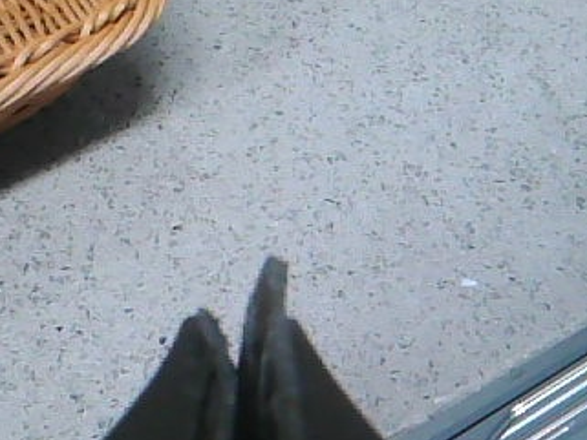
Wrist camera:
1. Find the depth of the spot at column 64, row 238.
31.0 centimeters
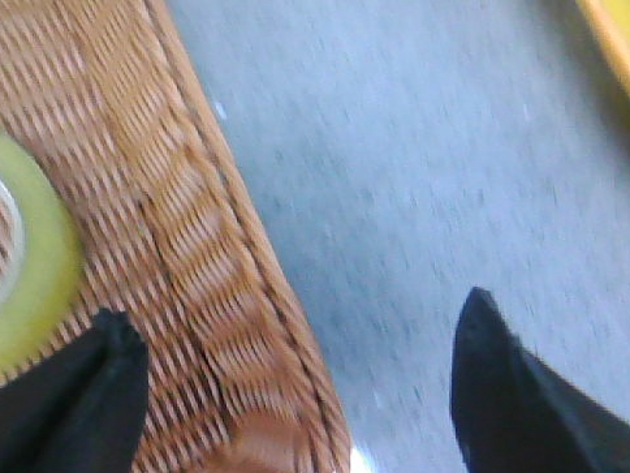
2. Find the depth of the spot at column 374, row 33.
37.2 centimeters
